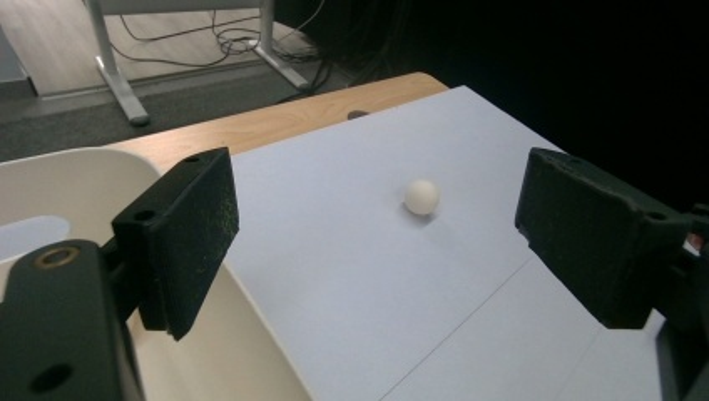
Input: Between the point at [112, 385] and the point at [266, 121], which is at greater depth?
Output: point at [266, 121]
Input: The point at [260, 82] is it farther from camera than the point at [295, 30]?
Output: no
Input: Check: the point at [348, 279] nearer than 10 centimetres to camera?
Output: no
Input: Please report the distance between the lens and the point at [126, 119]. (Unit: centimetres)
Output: 146.1
